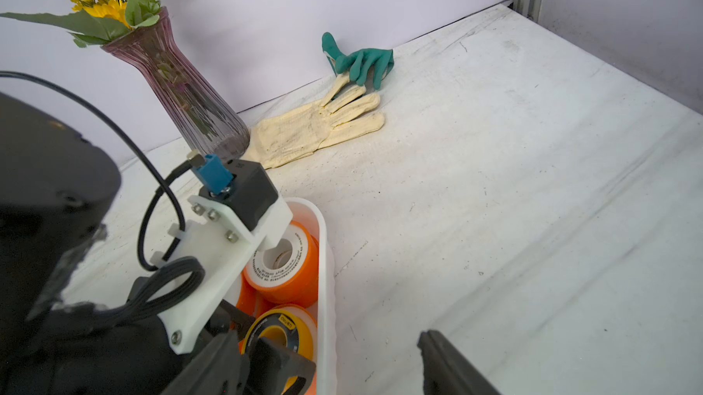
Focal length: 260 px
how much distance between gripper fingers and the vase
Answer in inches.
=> 16.5in
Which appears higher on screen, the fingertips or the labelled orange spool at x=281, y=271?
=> the labelled orange spool at x=281, y=271
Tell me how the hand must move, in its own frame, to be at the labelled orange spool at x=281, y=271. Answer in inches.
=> left 1.6in, then down 2.9in, then forward 4.7in
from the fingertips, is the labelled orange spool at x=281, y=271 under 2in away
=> no
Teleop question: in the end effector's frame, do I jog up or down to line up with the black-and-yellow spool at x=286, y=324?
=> down
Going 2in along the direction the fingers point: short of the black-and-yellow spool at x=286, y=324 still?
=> yes
